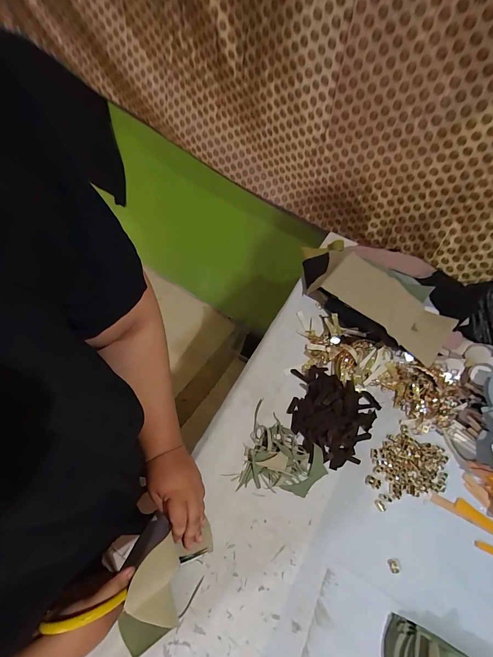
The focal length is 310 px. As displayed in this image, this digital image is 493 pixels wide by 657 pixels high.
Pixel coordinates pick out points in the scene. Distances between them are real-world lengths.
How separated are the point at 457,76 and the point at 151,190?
3.166 feet

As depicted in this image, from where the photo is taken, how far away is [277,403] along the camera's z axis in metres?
0.54

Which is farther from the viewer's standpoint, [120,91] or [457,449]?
[120,91]

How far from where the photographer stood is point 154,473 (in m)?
0.40

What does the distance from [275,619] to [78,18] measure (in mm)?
1395

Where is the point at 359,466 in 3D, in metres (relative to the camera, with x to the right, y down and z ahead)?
(0.186, 0.236, 0.510)

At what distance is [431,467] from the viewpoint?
52.3 cm

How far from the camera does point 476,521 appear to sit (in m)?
0.49

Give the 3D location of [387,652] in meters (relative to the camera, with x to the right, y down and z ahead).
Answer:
(0.188, 0.438, 0.377)

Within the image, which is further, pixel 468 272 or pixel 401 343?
pixel 468 272

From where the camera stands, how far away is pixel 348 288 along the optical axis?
2.078 ft

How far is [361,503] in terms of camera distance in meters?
0.48

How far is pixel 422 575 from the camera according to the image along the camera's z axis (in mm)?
439

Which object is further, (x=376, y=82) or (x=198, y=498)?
(x=376, y=82)

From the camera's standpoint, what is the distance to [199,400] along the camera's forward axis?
131.6 cm

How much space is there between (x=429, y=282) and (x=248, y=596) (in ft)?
2.21

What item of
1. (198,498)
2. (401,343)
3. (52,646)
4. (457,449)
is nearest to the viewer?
(52,646)

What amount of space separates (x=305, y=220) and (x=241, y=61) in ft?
1.21

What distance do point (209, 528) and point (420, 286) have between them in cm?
61.9

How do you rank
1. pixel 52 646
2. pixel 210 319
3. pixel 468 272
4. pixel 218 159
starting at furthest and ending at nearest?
pixel 210 319, pixel 218 159, pixel 468 272, pixel 52 646

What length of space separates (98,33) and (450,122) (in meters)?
0.88

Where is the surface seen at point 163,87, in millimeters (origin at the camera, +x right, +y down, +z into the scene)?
(-225, -606, 876)

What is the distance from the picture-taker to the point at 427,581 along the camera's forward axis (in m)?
0.44
